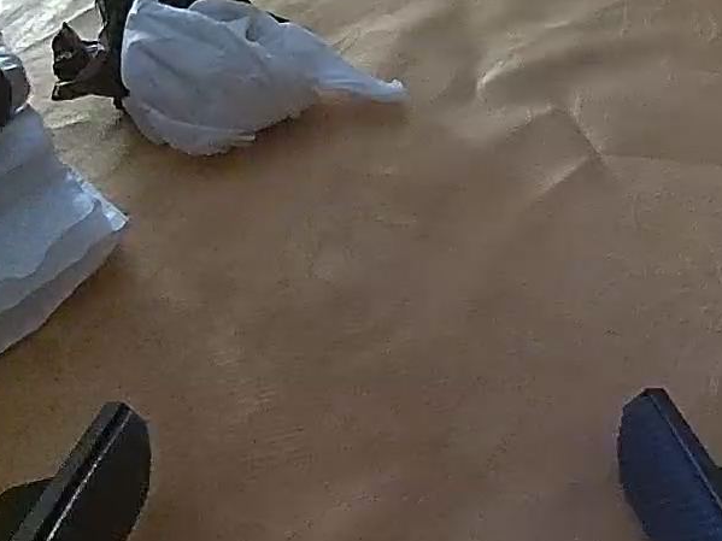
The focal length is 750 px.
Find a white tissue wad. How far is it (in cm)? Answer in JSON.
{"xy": [212, 70], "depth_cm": 17.4}
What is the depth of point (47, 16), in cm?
27.0
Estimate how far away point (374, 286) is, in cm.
15.1
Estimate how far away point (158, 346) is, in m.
0.145
